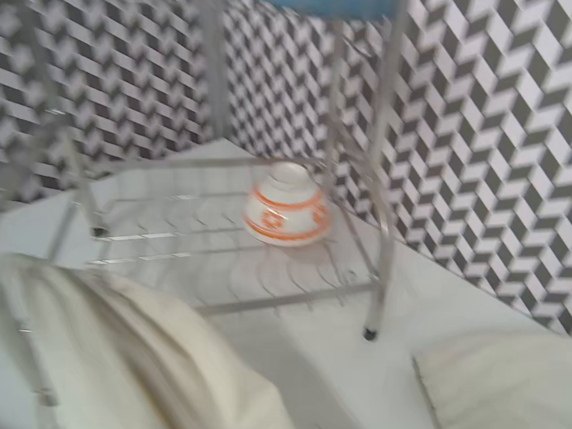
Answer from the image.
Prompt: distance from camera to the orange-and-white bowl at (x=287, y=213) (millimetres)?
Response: Looks like 456 millimetres.

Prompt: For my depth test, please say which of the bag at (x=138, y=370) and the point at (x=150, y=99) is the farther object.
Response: The point at (x=150, y=99) is further.

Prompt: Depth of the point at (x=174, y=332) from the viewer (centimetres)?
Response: About 22.5 centimetres from the camera.

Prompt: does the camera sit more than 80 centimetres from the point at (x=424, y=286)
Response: No.

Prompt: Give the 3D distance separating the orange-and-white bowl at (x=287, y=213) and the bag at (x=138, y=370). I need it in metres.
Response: My estimate is 0.283 metres.

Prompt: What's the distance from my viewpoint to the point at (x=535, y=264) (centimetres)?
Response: It's 40.6 centimetres away.

